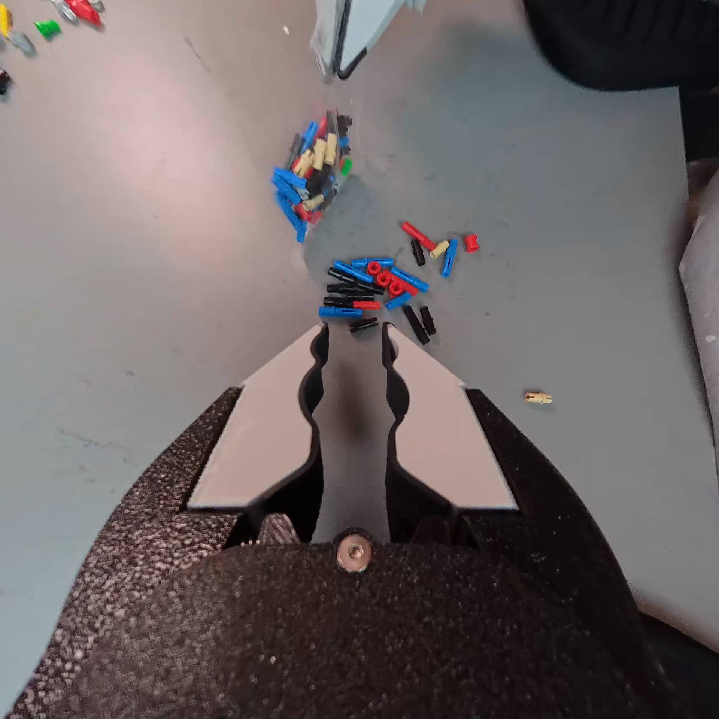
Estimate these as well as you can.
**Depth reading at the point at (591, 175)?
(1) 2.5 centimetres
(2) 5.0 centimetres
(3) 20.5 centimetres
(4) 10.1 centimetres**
3

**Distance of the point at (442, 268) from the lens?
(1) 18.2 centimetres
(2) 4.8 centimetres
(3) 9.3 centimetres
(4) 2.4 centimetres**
1

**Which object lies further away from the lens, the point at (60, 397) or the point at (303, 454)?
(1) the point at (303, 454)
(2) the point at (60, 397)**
2

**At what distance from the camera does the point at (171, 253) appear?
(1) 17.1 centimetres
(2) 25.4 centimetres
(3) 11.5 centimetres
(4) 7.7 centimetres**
1

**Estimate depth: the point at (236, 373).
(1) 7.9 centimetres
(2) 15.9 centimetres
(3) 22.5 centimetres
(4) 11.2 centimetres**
2

